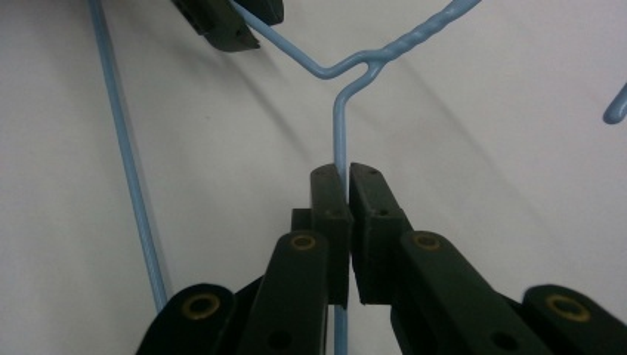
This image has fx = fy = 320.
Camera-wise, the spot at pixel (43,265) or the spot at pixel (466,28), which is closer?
spot at pixel (43,265)

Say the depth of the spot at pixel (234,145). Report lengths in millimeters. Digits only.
159

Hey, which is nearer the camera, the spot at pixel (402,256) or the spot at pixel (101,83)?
spot at pixel (402,256)

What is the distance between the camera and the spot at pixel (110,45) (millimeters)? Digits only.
175

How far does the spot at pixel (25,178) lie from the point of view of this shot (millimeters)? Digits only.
149

